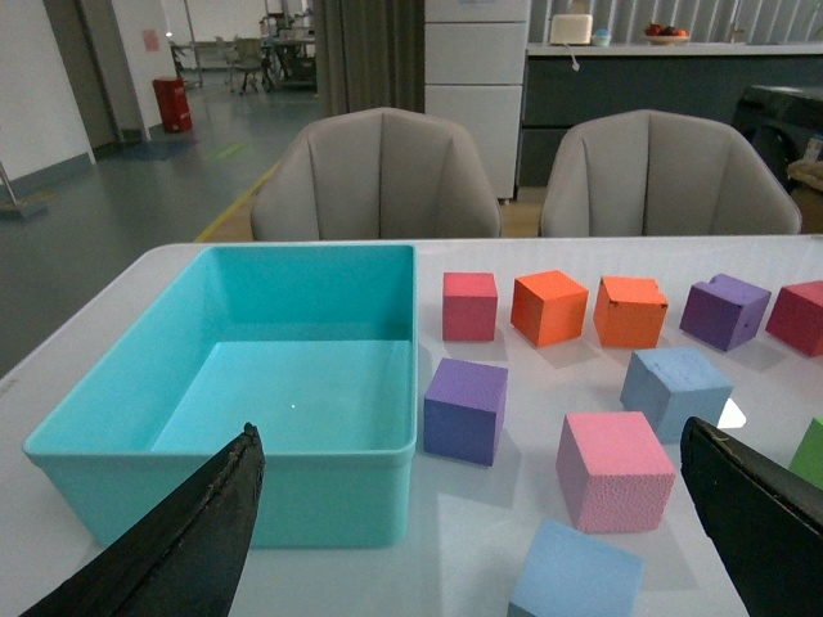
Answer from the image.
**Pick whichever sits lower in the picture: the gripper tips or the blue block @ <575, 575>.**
the blue block @ <575, 575>

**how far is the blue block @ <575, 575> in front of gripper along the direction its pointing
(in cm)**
9.2 cm

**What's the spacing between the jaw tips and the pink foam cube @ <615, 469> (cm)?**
28.0 cm

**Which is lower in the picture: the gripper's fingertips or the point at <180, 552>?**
the point at <180, 552>

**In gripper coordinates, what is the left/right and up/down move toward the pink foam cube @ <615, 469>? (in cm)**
12.6 cm right, then 18.8 cm down

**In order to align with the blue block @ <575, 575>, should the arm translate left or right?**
right

